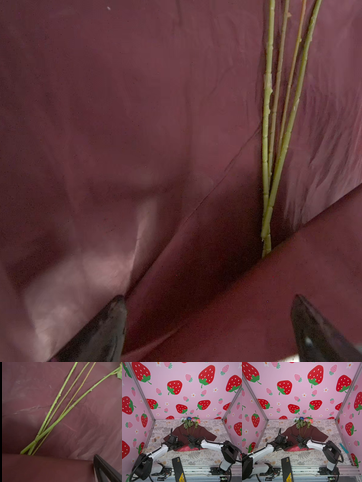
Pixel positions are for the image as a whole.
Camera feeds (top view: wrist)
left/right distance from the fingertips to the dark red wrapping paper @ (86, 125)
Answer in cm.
7.0 cm left
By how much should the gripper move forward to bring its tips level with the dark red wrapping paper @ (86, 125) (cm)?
5.9 cm
